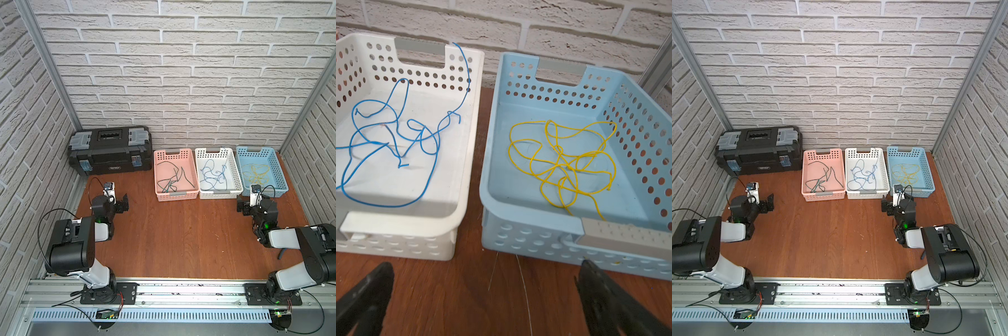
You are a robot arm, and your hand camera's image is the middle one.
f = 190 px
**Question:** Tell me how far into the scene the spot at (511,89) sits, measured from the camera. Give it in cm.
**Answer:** 34 centimetres

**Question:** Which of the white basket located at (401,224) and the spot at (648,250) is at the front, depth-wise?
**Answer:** the white basket located at (401,224)

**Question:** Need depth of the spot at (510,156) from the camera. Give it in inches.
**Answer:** 10 inches

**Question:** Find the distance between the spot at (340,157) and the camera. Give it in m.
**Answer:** 0.20 metres

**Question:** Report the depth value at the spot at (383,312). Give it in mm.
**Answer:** 76 millimetres

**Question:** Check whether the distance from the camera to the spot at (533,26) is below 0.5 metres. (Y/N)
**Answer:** Y

